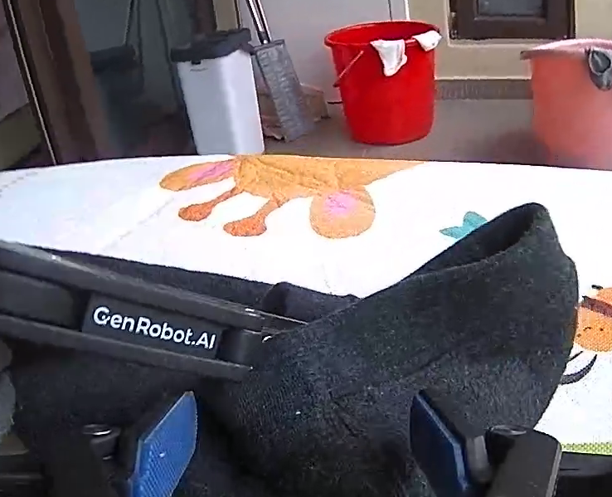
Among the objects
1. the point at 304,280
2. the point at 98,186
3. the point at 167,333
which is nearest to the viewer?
the point at 167,333

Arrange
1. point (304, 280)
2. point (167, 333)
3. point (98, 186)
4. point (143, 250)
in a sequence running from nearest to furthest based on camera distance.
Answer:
point (167, 333)
point (304, 280)
point (143, 250)
point (98, 186)

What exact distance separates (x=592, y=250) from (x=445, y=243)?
0.083 meters

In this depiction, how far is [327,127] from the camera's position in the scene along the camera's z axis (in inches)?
79.34

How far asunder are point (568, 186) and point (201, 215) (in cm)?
24.4

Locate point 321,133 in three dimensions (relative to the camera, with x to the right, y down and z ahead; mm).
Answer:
(49, -369, 1971)

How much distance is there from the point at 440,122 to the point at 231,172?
155.9 centimetres

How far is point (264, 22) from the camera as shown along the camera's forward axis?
6.636 ft

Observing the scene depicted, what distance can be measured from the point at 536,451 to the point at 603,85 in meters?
1.350

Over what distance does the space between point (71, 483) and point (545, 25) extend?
7.099ft

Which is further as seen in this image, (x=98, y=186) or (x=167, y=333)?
(x=98, y=186)

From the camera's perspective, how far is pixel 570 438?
0.205 metres

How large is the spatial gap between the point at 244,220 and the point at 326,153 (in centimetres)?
146.2

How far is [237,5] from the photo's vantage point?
2022mm

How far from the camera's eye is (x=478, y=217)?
14.11 inches

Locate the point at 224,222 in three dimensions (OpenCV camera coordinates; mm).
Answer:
(-53, -17, 401)

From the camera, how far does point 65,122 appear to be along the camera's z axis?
4.799 feet

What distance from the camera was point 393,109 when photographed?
1.744 meters

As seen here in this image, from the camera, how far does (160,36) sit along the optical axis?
2.095 meters

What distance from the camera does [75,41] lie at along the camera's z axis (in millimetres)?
1396

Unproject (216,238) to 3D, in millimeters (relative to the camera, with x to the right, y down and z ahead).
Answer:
(-56, -6, 384)

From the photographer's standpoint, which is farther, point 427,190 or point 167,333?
point 427,190
